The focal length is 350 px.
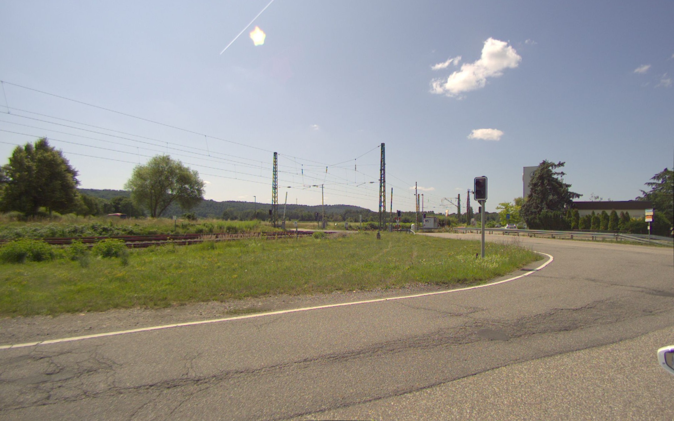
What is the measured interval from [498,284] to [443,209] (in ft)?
156

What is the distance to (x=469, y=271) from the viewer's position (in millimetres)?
9480

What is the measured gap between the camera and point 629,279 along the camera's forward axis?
851 cm

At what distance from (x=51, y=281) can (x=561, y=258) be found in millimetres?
15786

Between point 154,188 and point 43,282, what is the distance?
186ft

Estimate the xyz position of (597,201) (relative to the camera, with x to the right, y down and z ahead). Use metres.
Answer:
(35.35, -1.45, 47.25)

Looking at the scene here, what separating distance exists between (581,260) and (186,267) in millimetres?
13076

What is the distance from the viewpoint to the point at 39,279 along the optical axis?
7970 mm

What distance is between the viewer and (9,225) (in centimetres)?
2587

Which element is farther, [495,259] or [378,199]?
[378,199]

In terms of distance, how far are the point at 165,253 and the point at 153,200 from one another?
53.2 metres

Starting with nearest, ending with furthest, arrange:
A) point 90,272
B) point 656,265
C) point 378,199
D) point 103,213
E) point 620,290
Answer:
point 620,290 < point 90,272 < point 656,265 < point 103,213 < point 378,199

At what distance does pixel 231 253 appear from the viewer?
17178 mm

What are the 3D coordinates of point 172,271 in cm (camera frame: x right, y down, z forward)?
(-454, 151, 942)

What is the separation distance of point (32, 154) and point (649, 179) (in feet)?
275

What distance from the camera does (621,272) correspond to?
9583mm

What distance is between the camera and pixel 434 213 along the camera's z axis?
63.5 meters

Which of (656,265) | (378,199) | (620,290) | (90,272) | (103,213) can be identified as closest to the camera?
(620,290)

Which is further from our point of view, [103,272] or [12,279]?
[103,272]

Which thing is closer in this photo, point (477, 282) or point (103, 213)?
point (477, 282)

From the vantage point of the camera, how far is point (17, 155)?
32.7 meters

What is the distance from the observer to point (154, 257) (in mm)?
15169

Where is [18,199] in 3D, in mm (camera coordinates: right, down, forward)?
(-29740, -1239, 32053)
